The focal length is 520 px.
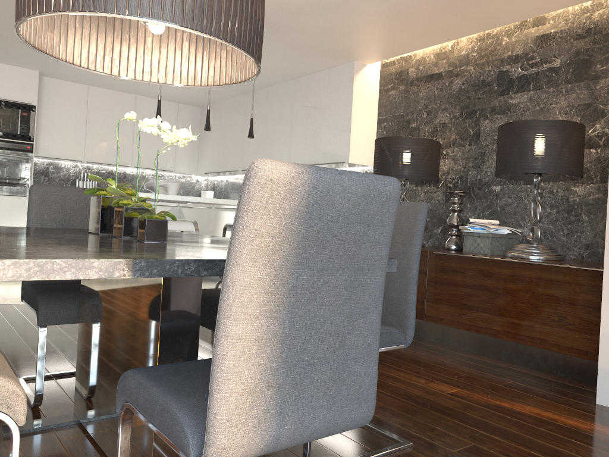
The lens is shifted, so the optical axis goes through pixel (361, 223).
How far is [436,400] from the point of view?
261 cm

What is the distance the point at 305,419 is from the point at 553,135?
9.61ft

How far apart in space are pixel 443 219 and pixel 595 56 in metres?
1.80

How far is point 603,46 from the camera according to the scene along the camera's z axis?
3742mm

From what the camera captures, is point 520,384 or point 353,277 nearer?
point 353,277

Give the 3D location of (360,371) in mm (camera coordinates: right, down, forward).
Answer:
(-3, 320, 1130)

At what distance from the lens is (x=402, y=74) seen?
527 centimetres

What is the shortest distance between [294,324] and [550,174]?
10.5 ft

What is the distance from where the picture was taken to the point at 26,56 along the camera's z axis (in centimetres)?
583

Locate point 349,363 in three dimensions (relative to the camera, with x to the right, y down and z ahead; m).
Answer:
(-0.03, 0.30, 1.11)

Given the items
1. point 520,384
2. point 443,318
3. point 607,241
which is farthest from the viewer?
point 443,318

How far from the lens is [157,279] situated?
4.97 feet

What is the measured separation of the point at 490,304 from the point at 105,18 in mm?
2823

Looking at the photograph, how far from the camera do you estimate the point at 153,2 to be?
4.97 ft

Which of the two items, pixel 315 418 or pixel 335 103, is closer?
pixel 315 418

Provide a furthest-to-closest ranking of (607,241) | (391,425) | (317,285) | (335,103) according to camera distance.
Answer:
1. (335,103)
2. (607,241)
3. (391,425)
4. (317,285)

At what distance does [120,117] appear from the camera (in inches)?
287

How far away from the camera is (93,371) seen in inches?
77.5

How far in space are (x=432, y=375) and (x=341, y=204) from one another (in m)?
2.29

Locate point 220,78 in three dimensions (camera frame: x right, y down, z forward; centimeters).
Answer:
(-58, -59, 214)

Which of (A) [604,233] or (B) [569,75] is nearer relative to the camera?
(A) [604,233]

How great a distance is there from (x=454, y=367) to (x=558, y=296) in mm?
770

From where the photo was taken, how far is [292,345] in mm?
1003
